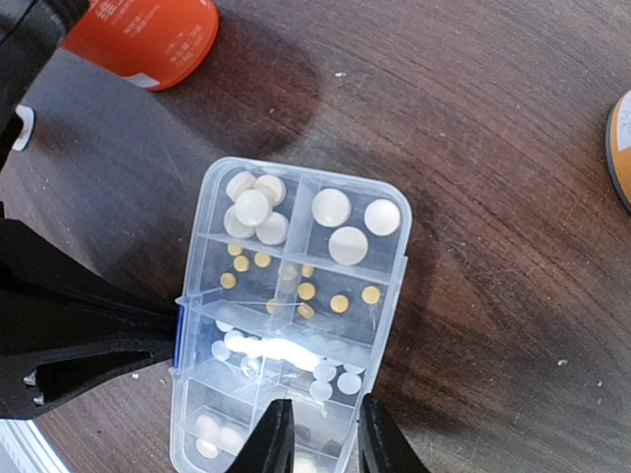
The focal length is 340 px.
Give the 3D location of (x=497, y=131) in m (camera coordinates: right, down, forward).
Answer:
(0.059, -0.034, 0.098)

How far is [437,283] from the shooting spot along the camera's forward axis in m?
0.103

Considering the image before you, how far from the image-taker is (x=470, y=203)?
0.330 ft

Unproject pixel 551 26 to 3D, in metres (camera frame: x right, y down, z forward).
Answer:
(0.090, -0.081, 0.091)

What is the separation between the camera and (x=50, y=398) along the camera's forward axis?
0.083 meters

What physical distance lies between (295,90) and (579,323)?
0.133m

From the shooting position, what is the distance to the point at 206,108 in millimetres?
127

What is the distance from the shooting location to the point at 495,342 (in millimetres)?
97

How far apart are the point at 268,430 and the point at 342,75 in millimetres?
115

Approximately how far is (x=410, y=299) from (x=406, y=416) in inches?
1.71

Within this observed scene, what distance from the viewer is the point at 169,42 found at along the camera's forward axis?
0.106m

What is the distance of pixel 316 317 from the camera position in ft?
0.352

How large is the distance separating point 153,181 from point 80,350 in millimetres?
81

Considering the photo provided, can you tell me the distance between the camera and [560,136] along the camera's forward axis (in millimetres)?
92

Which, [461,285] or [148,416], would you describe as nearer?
[461,285]

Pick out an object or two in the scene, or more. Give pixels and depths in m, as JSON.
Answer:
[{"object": "pill box", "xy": [296, 314], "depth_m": 0.108}]

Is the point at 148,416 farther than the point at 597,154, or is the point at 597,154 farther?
the point at 148,416
